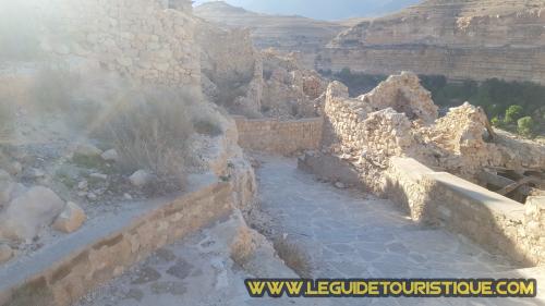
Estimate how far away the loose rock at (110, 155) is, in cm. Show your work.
Edge pixels: (100, 154), (118, 154)
True span ≈ 16.9 cm
Span in pixels = 118 − 100 = 18 px
Focal length ≈ 470 px
Depth = focal length × true span / span in pixels = 470 × 16.9 / 18 = 441.3 cm
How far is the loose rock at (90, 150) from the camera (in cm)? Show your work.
Edge pixels: (75, 148), (102, 152)
True span ≈ 25.5 cm
Span in pixels = √((102 − 75)² + (152 − 148)²) = 27 px
Depth = focal length × true span / span in pixels = 470 × 25.5 / 27 = 443.9 cm
